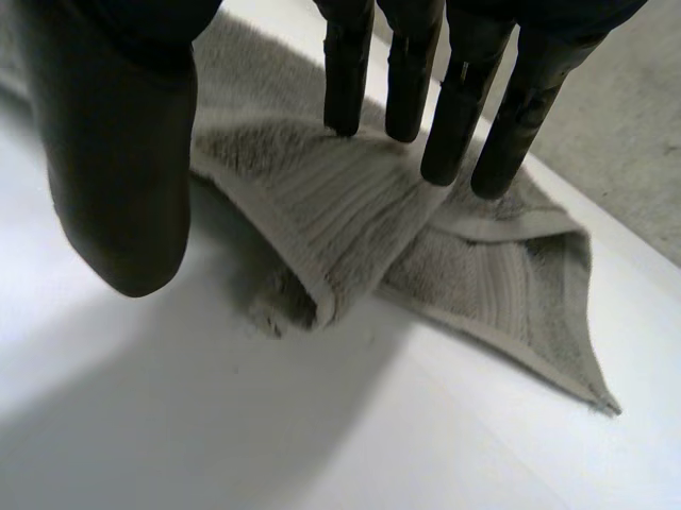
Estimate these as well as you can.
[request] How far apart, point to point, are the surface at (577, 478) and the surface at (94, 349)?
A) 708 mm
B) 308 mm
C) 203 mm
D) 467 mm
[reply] C
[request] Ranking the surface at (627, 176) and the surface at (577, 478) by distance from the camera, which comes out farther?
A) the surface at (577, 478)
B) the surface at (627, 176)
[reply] B
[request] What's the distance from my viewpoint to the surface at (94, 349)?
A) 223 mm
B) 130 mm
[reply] B
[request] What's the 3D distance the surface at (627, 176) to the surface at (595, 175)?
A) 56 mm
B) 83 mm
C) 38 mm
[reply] C
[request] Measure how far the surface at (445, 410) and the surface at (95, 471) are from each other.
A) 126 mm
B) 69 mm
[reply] A
